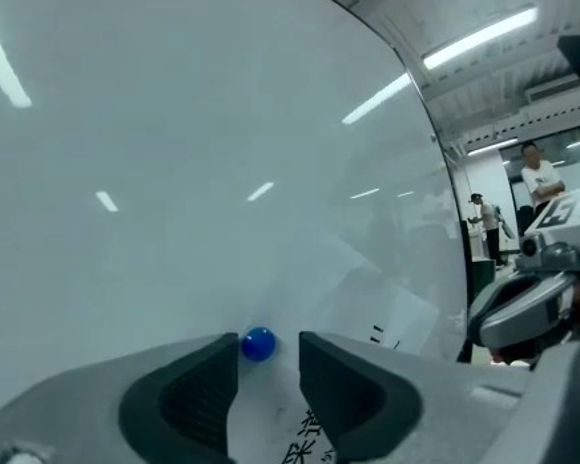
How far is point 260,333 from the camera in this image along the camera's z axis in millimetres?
104

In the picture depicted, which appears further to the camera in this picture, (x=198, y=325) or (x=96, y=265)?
(x=198, y=325)

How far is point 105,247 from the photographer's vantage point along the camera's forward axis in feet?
0.225

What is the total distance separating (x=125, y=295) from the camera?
0.231 ft

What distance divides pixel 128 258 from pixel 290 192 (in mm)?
102

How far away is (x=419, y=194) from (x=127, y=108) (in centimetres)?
34.4

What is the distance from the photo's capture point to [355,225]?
169 millimetres

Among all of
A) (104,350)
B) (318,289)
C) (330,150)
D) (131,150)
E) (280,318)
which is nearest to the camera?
(104,350)

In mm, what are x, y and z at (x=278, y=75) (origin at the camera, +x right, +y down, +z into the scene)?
(-7, -135, 149)

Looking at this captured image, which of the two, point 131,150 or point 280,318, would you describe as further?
point 280,318

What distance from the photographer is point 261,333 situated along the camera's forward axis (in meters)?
0.104

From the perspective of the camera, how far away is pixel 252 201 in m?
0.116

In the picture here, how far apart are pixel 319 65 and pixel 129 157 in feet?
0.713

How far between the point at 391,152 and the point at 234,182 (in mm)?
225

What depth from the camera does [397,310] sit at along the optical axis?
0.192 m

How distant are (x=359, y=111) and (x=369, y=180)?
0.308ft

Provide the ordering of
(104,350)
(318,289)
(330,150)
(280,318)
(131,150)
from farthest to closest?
(330,150) → (318,289) → (280,318) → (131,150) → (104,350)

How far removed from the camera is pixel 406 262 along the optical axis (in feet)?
0.711

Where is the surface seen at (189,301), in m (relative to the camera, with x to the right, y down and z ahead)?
(-0.048, 0.034, 0.087)

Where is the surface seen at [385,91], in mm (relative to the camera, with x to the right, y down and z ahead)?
(164, -240, 291)

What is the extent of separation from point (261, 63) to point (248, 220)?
0.455 ft

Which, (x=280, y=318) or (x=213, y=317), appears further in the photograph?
(x=280, y=318)

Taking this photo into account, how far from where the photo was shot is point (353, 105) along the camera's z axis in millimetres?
210
